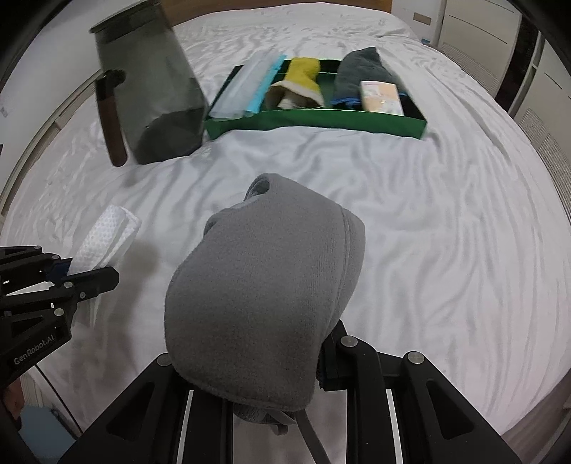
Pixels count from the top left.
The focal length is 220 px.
**what is distance of the surface at (431,345) to the camera**
13.2 centimeters

**Who is nearer to the camera, the surface at (211,235) or the surface at (298,108)?**
the surface at (211,235)

**What is the direct line distance between the surface at (431,345) and the surface at (146,117)?**
36.1 centimeters

**Compare the depth of the surface at (408,91) and the surface at (265,100). Which is farther?**
the surface at (408,91)

**Report the depth value at the surface at (262,275).**
6.4 centimeters

**So how far away from us is the surface at (146,117) in this picture?**
18.7 centimeters

**What distance separates the surface at (298,108) from the surface at (265,100)?**
4.0 centimeters

**how far away is the surface at (211,235) from the surface at (408,91)**
38.0 centimeters

